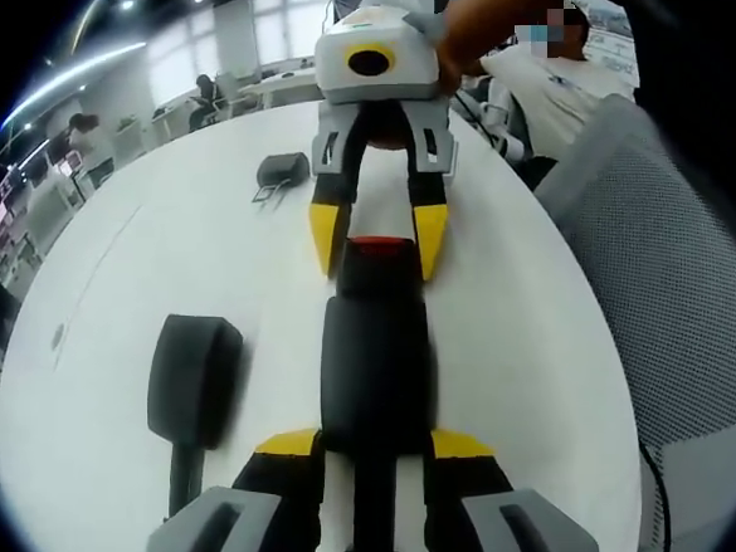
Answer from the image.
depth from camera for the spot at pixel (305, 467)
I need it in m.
0.070 m

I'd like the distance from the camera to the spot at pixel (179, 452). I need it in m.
0.099 m

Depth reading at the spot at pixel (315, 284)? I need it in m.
0.181 m

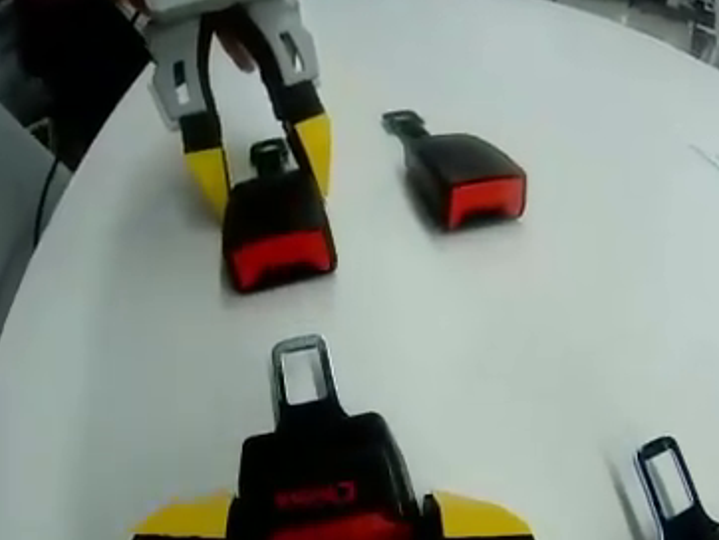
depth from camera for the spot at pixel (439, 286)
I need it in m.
0.190 m

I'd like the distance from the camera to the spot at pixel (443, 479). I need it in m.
0.124 m

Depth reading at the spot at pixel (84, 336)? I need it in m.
0.183 m

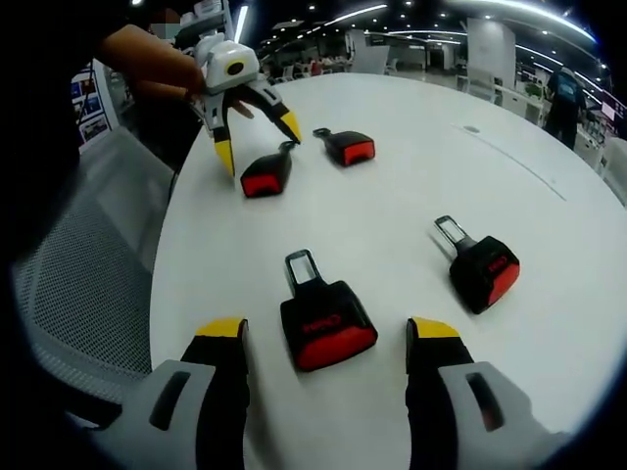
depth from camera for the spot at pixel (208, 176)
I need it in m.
0.328 m

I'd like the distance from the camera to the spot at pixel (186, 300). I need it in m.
0.156 m

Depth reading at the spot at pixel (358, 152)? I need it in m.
0.252 m

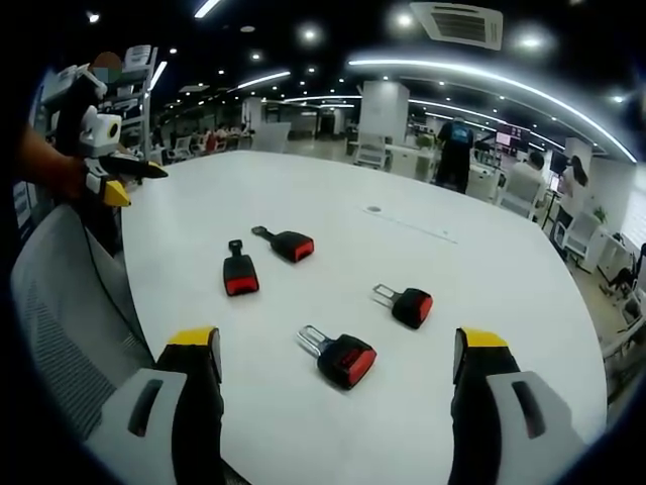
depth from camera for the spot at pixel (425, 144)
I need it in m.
2.697 m

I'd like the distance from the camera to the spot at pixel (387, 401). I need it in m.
0.168 m

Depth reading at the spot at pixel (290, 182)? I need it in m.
0.854 m

